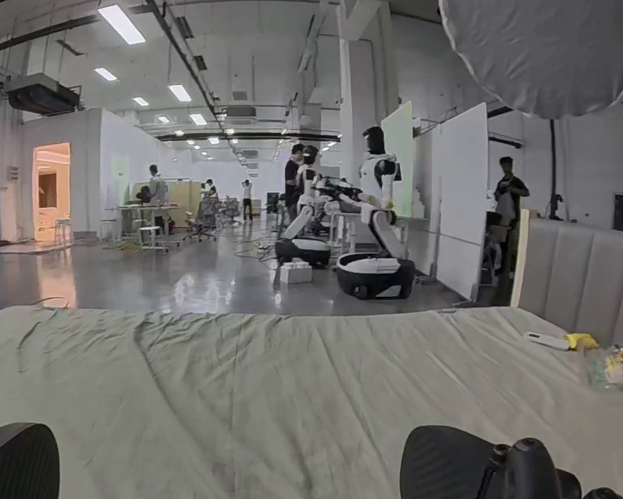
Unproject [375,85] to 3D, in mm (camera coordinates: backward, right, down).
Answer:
(-5939, 1369, -3147)

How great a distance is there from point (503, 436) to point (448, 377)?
22.1 centimetres

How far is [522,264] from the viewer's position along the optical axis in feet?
3.92

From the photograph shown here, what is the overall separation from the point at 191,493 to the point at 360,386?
0.40 meters

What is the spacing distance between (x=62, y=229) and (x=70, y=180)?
1.25 m

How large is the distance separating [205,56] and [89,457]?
27.167ft

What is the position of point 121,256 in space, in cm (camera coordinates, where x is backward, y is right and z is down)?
(-454.9, -293.8, 8.8)

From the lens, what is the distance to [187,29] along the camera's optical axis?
584.9 cm

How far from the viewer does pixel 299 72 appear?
7.18m

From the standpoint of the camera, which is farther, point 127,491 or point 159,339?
point 159,339

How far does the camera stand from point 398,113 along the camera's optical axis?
13.571 ft

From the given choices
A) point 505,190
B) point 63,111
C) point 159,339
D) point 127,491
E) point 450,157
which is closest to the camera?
point 127,491

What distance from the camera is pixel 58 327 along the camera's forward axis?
723mm

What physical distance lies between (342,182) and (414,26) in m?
5.86

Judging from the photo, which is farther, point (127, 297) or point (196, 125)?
point (196, 125)

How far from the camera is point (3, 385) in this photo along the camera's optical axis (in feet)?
1.34

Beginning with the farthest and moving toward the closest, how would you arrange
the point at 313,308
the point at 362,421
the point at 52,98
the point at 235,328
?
the point at 52,98, the point at 313,308, the point at 235,328, the point at 362,421

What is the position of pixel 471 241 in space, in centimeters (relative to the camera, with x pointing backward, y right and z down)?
(-290.5, 149.9, -8.7)

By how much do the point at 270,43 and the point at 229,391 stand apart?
7665 mm

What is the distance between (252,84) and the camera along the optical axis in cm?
744.2

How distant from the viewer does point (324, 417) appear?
519mm

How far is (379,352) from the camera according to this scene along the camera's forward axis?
797mm

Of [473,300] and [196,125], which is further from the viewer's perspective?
[196,125]
